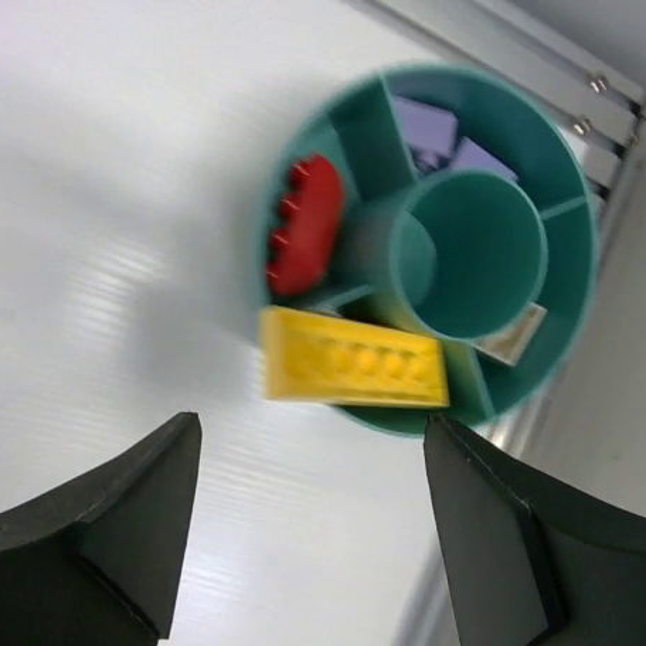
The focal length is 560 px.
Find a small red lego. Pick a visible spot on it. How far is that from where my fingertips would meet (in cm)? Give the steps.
Where the fingertips would meet: at (311, 428), depth ≈ 14.9 cm
Small red lego: at (313, 204), depth ≈ 23.5 cm
Forward = object depth − fingertip depth = 23.5 − 14.9 = 8.6 cm
Right of the fingertips ≈ -0.1 cm
Down from the fingertips ≈ -8.1 cm
Total distance = √(forward² + right² + down²) = √(8.6² + (-0.1)² + (-8.1)²) = 11.8 cm
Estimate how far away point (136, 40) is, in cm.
27.0
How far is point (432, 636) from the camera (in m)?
0.356
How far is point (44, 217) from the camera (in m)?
0.269
